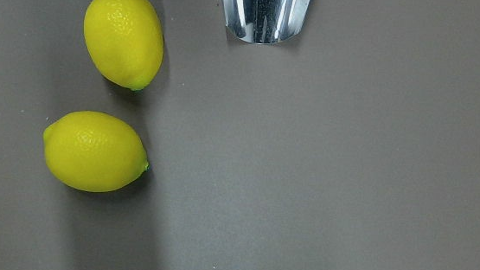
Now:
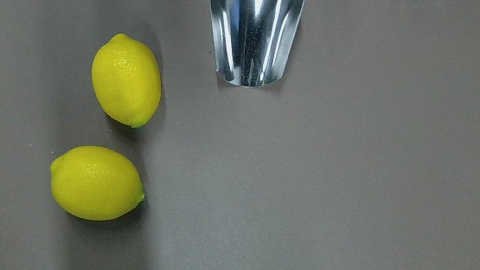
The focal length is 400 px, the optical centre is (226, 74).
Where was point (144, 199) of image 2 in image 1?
[148, 168]
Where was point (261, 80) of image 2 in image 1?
[276, 36]
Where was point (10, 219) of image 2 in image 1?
[5, 190]
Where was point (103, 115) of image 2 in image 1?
[99, 76]
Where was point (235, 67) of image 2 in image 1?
[247, 22]
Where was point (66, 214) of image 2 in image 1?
[62, 185]
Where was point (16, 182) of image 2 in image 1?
[9, 150]
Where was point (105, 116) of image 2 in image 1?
[102, 77]
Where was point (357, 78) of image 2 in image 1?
[385, 32]
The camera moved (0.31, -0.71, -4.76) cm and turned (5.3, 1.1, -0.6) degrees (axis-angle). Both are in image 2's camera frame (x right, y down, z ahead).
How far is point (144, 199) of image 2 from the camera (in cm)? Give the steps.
Same point in image 1: (148, 168)
Lens distortion: small
With the camera's turn undone = (148, 168) rotated by (-5.3, -1.1, 0.6) degrees = (137, 208)
Shift in y = 208 - 199 = 9 px, too small to triangulate
Depth ~ 42.3 cm
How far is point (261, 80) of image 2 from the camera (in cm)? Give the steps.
Same point in image 1: (276, 36)
Lens distortion: small
With the camera's turn undone = (276, 36) rotated by (-5.3, -1.1, 0.6) degrees = (268, 74)
Shift in x = 268 - 261 = 7 px, too small to triangulate
Depth ~ 42.1 cm
